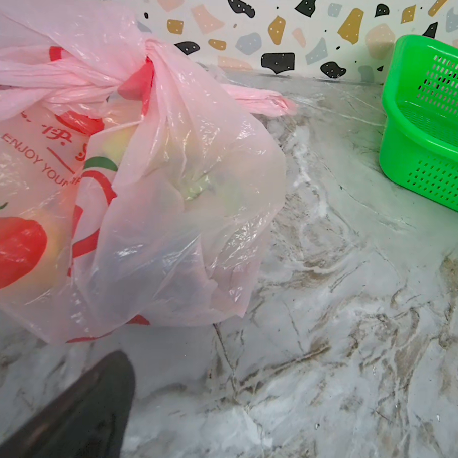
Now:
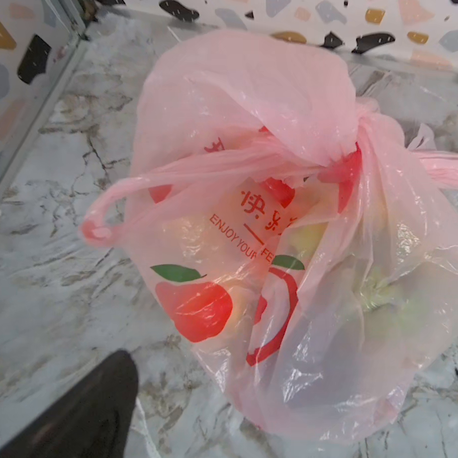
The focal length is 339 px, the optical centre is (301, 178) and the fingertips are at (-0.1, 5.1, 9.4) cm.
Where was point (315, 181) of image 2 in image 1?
[117, 98]
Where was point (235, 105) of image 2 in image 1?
[17, 25]
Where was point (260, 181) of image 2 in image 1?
[60, 113]
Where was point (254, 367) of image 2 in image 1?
[74, 265]
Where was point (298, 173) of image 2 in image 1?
[98, 94]
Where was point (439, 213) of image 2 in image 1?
[232, 109]
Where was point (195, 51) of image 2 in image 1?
out of view
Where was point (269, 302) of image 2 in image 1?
[84, 206]
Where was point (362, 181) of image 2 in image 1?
[159, 86]
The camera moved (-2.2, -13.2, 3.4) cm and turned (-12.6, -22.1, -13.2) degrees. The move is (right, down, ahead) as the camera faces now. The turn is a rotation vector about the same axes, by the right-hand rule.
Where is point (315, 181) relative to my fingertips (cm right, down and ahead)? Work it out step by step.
Same point in image 1: (117, 98)
Lens distortion: small
Corrected for the turn = (117, 98) rotated by (12.6, 22.1, 13.2) degrees = (284, 2)
Disparity in y = 2 - 181 = -179 px
Pixels from centre = 2 - 178 = -176 px
Depth = (focal length · move down - pixels from centre · move ahead) / disparity = (339 · (-13.2) - (-176) · 3.4) / (-179) = (-4474.8 - (-598.4)) / (-179) = -3876.4 / (-179) = 21.7 cm
Right of the camera = (x - centre x) · depth / focal length = (315 - 301) · 21.7 / 339 = 0.9 cm
Down from the camera = (y - centre y) · depth / focal length = (181 - 178) · 21.7 / 339 = 0.2 cm
From the fingertips = (right, down, depth) - fingertips = (0.9, 0.2, 21.7) - (-0.1, 5.1, 9.4) = (1.0, -4.9, 12.3) cm
Between the fingers? no
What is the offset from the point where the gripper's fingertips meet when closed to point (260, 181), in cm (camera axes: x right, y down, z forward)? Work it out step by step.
Same point in image 1: (60, 113)
Lens distortion: small
Corrected for the turn = (60, 113) rotated by (12.6, 22.1, 13.2) degrees = (236, 13)
Disparity in y = 13 - 181 = -168 px
Pixels from centre = 13 - 178 = -165 px
Depth = (focal length · move down - pixels from centre · move ahead) / disparity = (339 · (-13.2) - (-165) · 3.4) / (-168) = (-4474.8 - (-561)) / (-168) = -3913.8 / (-168) = 23.3 cm
Right of the camera = (x - centre x) · depth / focal length = (260 - 301) · 23.3 / 339 = -2.8 cm
Down from the camera = (y - centre y) · depth / focal length = (181 - 178) · 23.3 / 339 = 0.2 cm
From the fingertips = (right, down, depth) - fingertips = (-2.8, 0.2, 23.3) - (-0.1, 5.1, 9.4) = (-2.7, -4.9, 13.9) cm
Between the fingers? no
